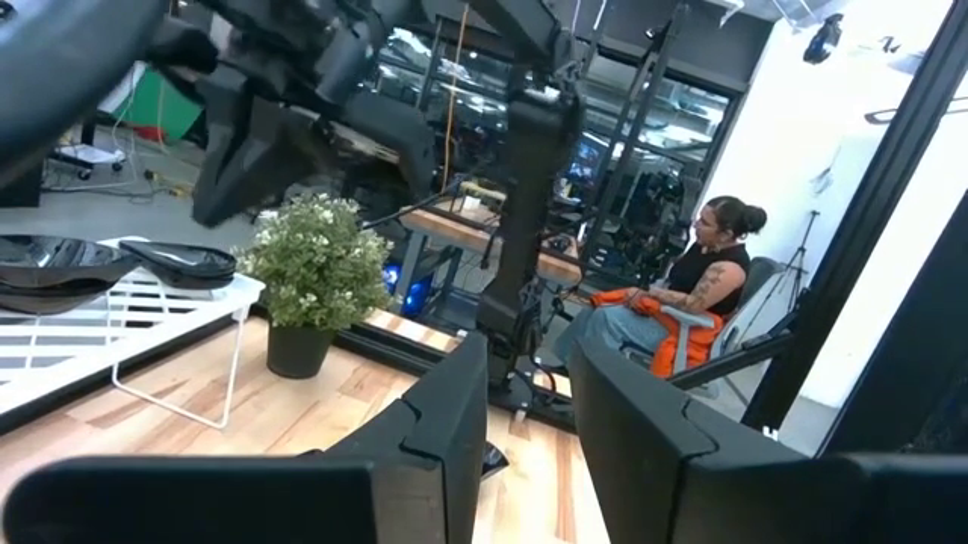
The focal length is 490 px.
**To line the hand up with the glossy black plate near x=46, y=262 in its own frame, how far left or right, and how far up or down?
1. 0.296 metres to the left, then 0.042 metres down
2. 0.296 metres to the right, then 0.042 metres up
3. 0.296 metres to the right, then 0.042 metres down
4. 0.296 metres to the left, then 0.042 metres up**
1

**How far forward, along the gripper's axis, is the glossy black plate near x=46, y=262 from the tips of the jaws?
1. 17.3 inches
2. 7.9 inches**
2

